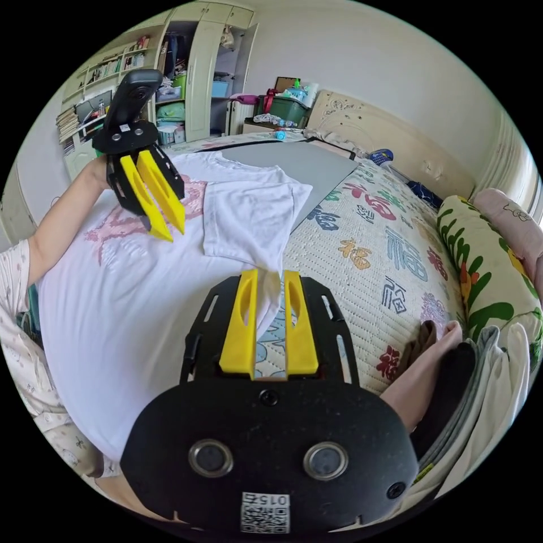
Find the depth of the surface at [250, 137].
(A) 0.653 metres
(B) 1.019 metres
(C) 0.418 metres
(B)
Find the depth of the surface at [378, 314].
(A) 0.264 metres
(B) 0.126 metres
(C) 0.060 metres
(A)
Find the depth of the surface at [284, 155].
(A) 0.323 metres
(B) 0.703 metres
(B)
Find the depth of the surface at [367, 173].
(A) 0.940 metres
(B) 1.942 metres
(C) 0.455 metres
(A)
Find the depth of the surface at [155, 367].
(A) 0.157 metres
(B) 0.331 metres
(A)
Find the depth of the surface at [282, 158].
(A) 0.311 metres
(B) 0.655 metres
(B)
